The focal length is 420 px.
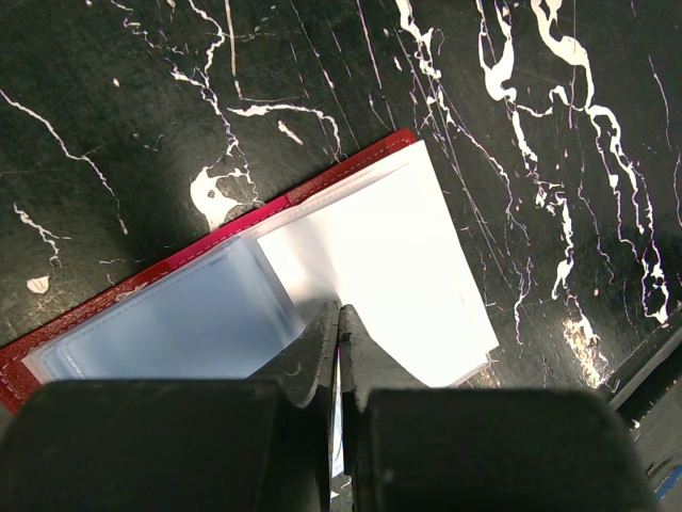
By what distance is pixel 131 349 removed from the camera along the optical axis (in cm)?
13.0

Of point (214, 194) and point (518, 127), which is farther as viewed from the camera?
point (518, 127)

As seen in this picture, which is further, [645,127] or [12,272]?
[645,127]

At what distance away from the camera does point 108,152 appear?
124 mm

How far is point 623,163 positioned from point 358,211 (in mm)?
161

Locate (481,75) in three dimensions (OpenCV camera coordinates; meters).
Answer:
(0.059, -0.078, 0.175)

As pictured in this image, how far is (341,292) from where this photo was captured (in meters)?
0.158

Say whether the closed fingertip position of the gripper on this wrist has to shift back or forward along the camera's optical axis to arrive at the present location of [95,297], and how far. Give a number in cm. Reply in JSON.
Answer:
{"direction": "back", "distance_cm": 2.3}

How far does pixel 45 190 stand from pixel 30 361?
5.0cm

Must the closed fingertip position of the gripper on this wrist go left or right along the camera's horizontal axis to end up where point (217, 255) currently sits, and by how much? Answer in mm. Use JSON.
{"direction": "left", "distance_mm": 40}

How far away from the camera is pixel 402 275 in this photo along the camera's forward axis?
167 mm

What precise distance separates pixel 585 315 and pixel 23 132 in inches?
9.98

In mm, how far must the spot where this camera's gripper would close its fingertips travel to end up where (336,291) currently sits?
11

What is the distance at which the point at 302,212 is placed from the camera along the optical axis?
0.490ft

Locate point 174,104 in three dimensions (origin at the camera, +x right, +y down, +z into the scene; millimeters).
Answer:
(-53, -49, 130)

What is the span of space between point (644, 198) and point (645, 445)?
15.5 cm

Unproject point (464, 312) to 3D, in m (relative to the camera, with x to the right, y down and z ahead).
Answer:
(0.054, 0.023, 0.185)

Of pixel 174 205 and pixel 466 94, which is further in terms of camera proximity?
pixel 466 94

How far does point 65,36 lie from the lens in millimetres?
116

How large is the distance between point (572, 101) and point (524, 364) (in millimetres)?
131

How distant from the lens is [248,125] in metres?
0.140

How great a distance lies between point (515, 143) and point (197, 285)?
149 millimetres

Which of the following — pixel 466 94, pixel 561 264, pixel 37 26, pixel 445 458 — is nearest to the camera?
pixel 445 458

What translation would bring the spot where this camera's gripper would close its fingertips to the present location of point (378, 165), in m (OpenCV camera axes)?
(0.016, -0.055, 0.010)

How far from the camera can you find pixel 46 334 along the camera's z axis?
4.79 inches

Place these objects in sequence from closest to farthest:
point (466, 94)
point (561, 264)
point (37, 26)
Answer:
point (37, 26), point (466, 94), point (561, 264)

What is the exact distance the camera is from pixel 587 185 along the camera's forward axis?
21.0 cm
